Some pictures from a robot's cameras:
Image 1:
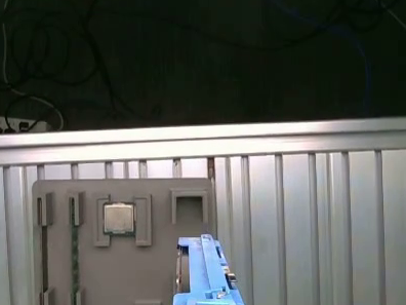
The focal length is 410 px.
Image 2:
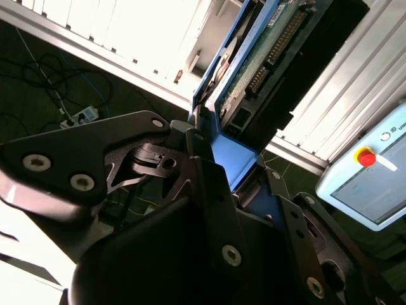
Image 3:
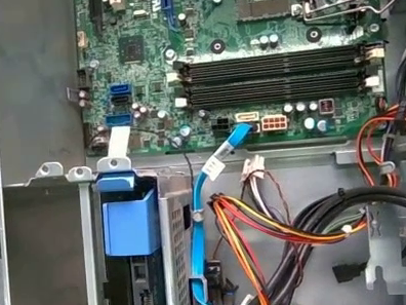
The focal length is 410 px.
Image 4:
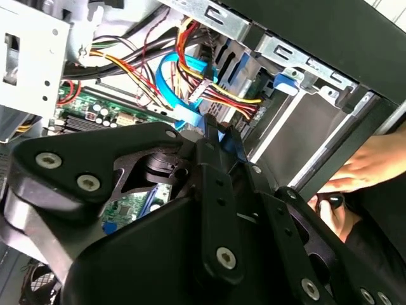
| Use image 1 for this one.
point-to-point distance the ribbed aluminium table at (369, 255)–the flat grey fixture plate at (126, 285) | 29.0cm |
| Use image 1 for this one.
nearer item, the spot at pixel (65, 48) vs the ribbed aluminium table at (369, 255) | the ribbed aluminium table at (369, 255) |
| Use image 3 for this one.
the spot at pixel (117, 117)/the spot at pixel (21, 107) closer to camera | the spot at pixel (21, 107) |
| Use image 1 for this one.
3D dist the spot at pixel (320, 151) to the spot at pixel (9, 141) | 36.4cm |
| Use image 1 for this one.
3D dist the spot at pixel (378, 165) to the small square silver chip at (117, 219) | 31.4cm |
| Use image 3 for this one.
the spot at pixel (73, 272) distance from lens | 30.5cm |
